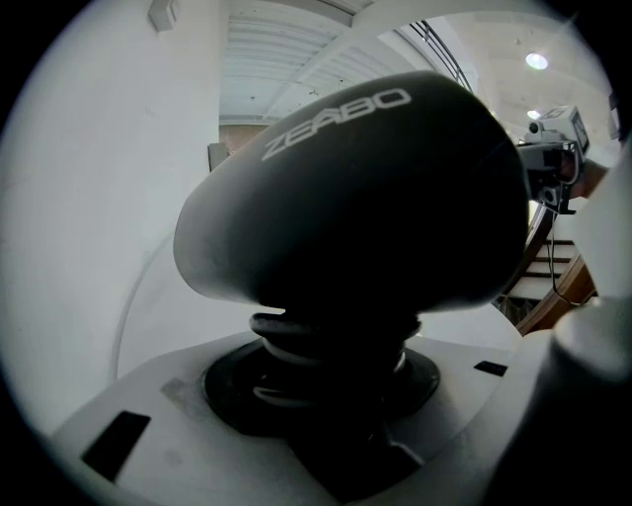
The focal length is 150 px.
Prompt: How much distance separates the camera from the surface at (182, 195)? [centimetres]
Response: ~40.0 cm

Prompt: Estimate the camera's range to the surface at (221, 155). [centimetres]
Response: ~91.1 cm

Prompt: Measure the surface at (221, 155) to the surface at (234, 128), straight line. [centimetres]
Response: ~451.8 cm

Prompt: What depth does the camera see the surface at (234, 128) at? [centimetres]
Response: ~354.8 cm

